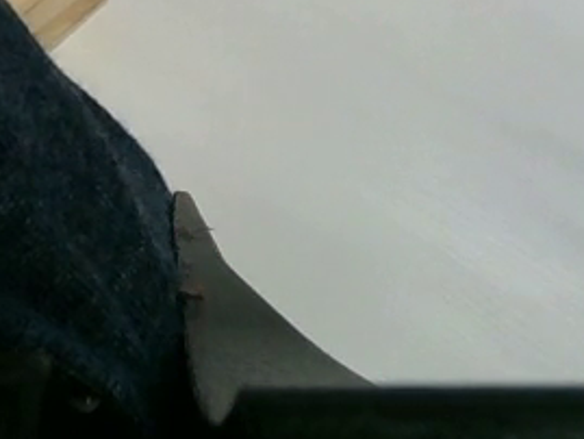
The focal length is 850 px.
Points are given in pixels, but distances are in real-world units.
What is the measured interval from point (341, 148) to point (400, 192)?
3.6 centimetres

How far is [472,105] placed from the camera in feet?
1.517

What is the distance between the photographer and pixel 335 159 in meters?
0.433

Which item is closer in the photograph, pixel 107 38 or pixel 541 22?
pixel 107 38

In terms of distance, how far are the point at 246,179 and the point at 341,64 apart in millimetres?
91

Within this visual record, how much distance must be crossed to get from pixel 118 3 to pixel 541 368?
0.278 m

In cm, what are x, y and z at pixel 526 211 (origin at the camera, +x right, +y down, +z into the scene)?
(11.2, -0.5, 43.8)

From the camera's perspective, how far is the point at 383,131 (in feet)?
1.460

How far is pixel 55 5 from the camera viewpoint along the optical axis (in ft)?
1.348

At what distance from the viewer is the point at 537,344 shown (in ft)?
1.334

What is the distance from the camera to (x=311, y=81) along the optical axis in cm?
45.3

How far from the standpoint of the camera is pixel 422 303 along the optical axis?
0.406 meters

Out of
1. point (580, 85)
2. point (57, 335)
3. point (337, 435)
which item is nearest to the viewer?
point (337, 435)

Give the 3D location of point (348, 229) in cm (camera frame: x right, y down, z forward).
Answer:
(2.6, 0.4, 41.7)

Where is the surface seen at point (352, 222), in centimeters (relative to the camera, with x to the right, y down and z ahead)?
(2.8, 0.1, 41.9)

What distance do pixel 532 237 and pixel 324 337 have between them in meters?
0.116

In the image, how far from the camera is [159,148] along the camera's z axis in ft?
1.374

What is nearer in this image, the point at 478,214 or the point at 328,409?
the point at 328,409

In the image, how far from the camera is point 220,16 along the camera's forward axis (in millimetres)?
463

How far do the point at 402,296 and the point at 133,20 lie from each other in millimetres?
202

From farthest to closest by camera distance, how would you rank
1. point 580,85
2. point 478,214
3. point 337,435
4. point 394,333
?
point 580,85
point 478,214
point 394,333
point 337,435

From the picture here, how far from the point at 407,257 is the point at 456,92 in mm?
104

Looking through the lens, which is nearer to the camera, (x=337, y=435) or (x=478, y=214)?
(x=337, y=435)
